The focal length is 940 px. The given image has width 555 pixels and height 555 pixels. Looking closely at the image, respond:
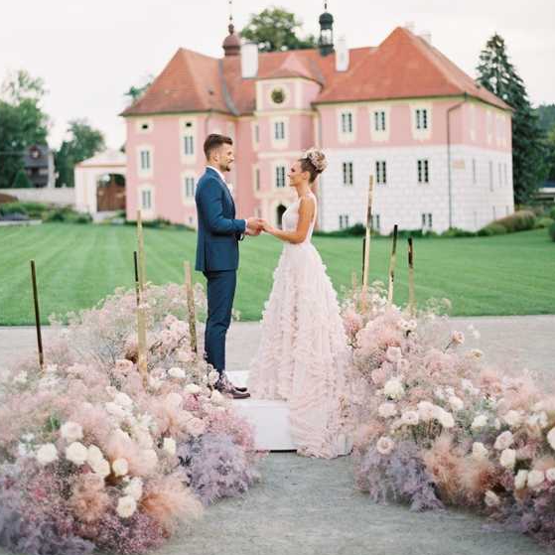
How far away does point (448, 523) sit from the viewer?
513cm

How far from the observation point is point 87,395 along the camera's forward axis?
5209 mm

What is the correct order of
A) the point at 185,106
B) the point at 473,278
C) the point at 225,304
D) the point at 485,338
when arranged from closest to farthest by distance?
the point at 225,304
the point at 485,338
the point at 473,278
the point at 185,106

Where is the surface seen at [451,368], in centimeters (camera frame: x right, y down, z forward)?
(109, 57, 585)

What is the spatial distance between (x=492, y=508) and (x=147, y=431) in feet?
6.41

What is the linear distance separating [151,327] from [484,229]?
39.0 m

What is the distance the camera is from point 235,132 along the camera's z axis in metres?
52.8

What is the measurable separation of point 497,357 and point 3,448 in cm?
663

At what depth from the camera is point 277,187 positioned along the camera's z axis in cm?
4985

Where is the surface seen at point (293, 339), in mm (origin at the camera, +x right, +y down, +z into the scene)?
(117, 455, 6915)

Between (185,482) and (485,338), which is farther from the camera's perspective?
(485,338)

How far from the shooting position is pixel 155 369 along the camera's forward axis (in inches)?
242

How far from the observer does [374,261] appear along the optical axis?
1040 inches

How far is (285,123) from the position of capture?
49080 millimetres

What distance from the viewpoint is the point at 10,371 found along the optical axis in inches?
231

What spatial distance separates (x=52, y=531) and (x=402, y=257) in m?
24.2

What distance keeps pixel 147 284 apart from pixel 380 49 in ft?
141

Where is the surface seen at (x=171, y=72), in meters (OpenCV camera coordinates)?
(-5.98, -11.51, 52.63)

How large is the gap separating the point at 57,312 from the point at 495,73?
47.0m

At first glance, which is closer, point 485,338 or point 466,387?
point 466,387

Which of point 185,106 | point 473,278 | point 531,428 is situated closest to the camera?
point 531,428

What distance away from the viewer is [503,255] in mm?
29058

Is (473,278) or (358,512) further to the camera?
(473,278)
